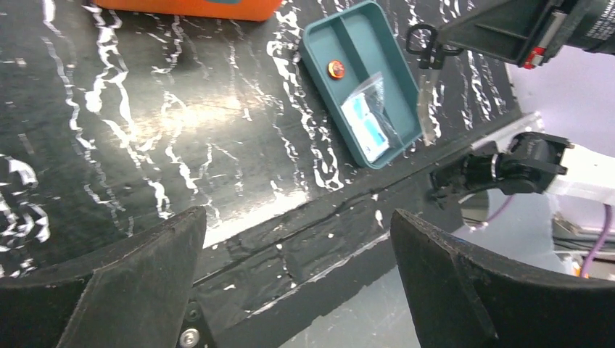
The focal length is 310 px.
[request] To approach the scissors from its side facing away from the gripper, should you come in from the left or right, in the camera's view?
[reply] right
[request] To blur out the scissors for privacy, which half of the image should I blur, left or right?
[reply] right
